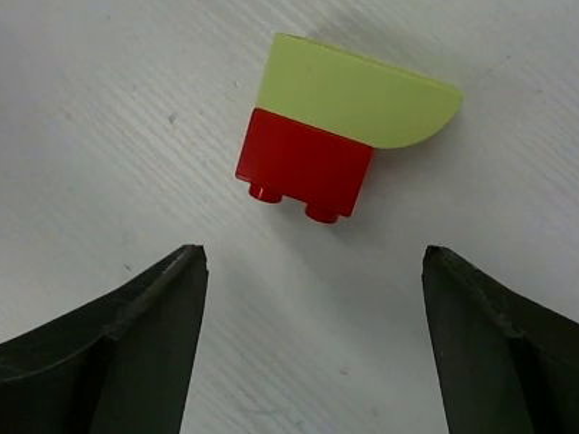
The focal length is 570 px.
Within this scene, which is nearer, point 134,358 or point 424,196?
point 134,358

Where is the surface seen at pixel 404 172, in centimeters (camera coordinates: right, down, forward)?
(3.4, -1.3, 16.6)

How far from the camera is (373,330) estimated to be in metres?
0.181

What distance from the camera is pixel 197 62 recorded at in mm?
170

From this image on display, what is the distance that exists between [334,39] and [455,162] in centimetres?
5.0

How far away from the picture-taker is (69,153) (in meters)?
0.189

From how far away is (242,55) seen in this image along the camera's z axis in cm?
16.7

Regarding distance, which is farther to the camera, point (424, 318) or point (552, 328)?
point (424, 318)

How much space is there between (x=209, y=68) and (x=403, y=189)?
0.226ft

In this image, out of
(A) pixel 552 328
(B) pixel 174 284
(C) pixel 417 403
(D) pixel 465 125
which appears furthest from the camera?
(C) pixel 417 403

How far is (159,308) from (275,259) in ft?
0.235

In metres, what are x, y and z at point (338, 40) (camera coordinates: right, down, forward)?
(0.014, -0.051, 0.159)

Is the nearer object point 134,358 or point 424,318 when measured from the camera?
point 134,358

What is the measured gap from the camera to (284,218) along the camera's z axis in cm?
17.8

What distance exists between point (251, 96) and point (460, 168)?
6.6 centimetres

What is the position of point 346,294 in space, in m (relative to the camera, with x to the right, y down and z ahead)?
(0.018, 0.024, 0.180)

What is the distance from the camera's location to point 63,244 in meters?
0.198

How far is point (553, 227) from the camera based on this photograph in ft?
0.526

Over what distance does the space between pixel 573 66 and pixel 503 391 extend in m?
0.102

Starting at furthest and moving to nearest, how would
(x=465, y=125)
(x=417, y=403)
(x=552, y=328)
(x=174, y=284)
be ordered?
(x=417, y=403), (x=465, y=125), (x=174, y=284), (x=552, y=328)

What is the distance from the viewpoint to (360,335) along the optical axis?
18.3 centimetres

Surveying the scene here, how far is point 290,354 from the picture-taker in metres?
0.190
